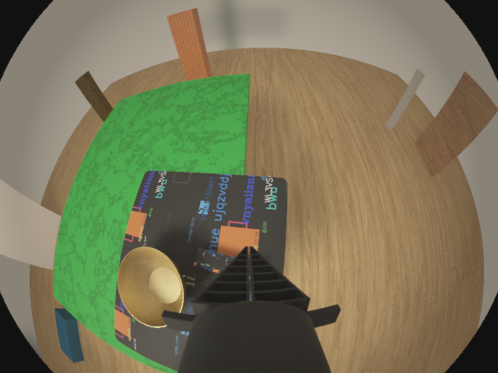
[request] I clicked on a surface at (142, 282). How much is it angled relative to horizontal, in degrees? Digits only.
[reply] 49
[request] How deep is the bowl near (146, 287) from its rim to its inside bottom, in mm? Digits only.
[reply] 72
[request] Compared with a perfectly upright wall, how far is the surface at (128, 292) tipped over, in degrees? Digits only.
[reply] 20
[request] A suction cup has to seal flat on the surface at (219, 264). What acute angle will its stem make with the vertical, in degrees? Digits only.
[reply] 0
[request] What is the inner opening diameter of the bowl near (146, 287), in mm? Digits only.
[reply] 166
